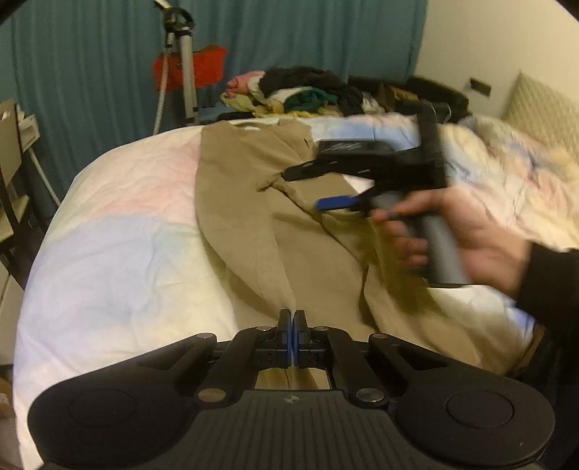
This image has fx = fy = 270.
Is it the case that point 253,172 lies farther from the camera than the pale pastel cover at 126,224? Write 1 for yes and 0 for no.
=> 1
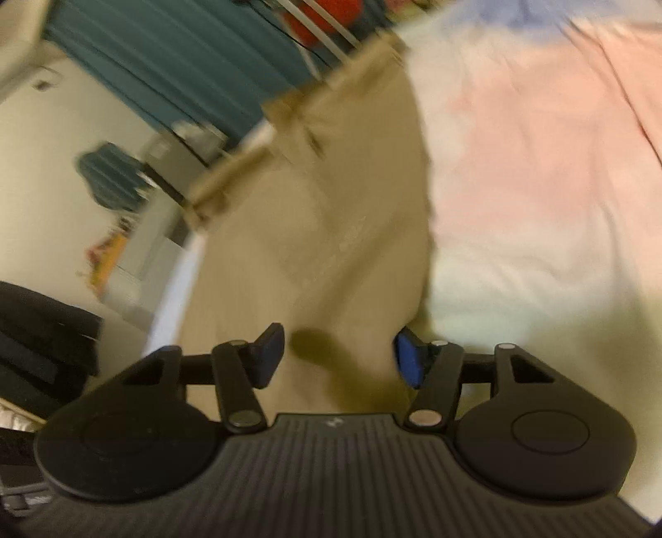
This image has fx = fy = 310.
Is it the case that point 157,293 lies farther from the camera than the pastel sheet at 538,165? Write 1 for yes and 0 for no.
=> 1
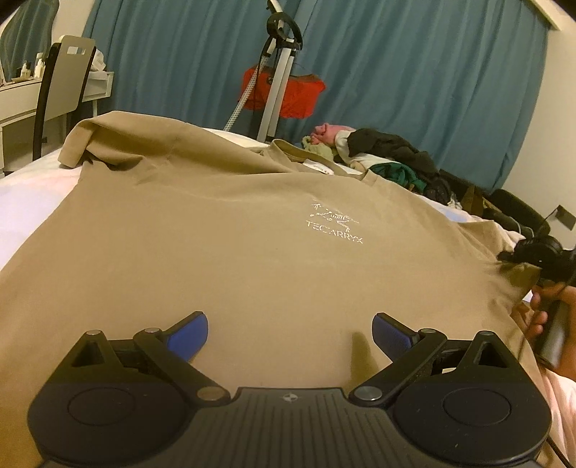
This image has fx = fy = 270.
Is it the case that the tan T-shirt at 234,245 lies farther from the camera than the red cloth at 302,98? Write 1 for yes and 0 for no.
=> 0
